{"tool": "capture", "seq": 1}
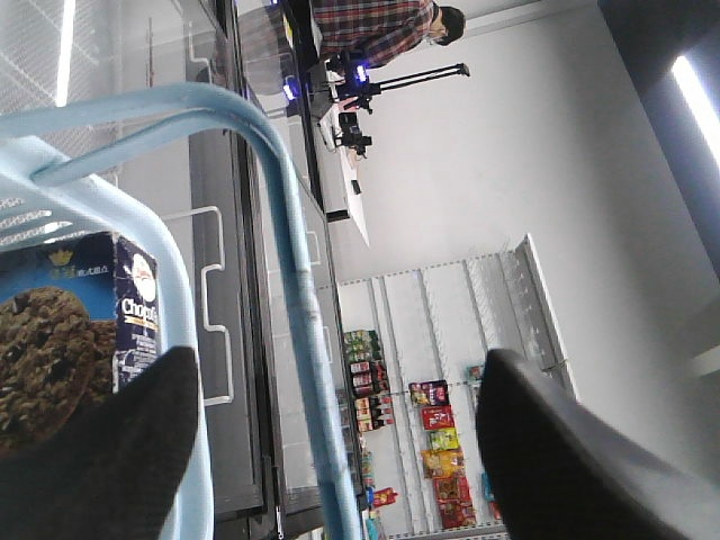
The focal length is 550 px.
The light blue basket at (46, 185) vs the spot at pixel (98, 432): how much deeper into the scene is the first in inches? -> About 5.9 inches.
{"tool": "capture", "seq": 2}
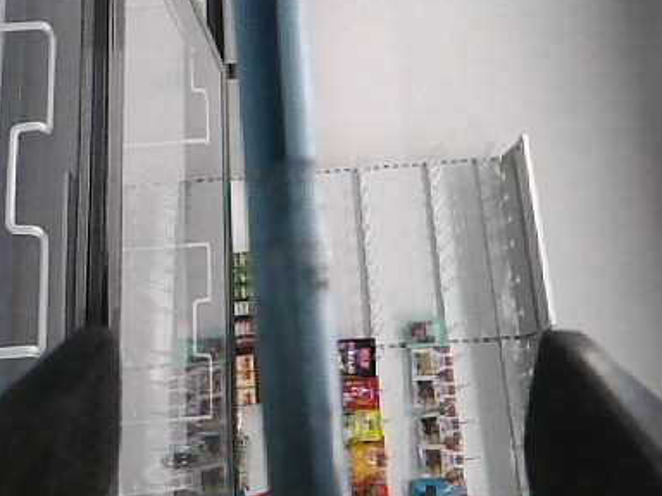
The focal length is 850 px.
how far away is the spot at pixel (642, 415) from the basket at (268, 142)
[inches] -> About 2.1 inches.
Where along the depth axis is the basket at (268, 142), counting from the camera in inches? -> About 4.0 inches.
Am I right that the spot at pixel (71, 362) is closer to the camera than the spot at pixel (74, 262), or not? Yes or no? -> Yes.
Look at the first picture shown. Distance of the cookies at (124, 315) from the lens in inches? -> About 9.6 inches.
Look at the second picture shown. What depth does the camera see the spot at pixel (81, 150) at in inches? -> About 35.3 inches.
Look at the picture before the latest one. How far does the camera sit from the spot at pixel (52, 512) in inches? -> About 2.5 inches.
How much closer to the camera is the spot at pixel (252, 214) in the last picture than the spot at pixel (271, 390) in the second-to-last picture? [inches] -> 33.8 inches.
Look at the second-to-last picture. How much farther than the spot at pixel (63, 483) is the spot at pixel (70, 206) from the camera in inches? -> About 7.2 inches.
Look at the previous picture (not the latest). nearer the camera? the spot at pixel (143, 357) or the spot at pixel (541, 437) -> The spot at pixel (541, 437).
